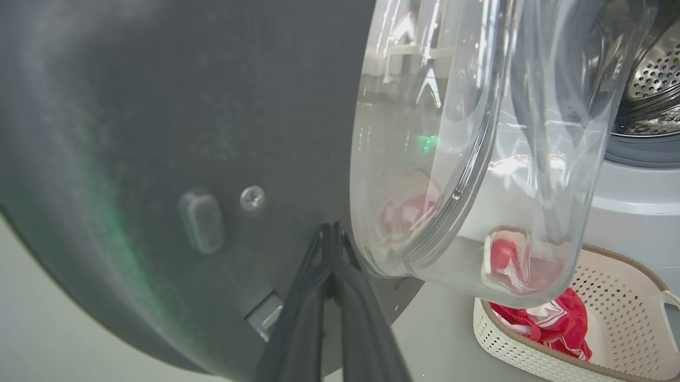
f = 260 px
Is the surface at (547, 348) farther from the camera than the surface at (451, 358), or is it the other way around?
the surface at (451, 358)
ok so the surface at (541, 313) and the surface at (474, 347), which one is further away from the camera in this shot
the surface at (474, 347)
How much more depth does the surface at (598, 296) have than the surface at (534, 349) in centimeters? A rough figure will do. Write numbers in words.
twelve centimetres
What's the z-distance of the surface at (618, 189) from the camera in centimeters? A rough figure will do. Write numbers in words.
thirty-nine centimetres
